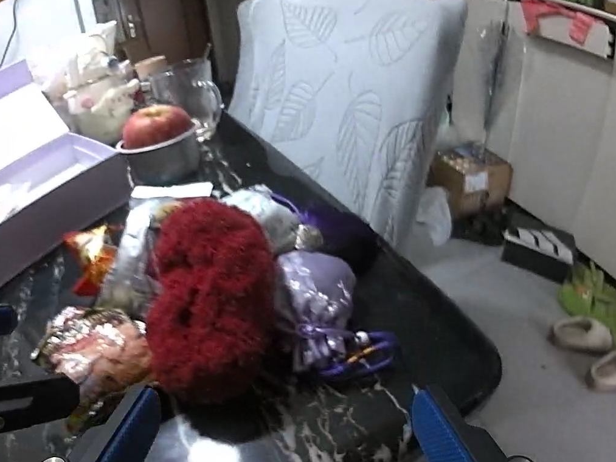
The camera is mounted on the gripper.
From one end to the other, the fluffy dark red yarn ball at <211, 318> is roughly 9.8 cm.
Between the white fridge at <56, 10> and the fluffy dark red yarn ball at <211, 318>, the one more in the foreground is the fluffy dark red yarn ball.
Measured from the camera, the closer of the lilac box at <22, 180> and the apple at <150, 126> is the apple.
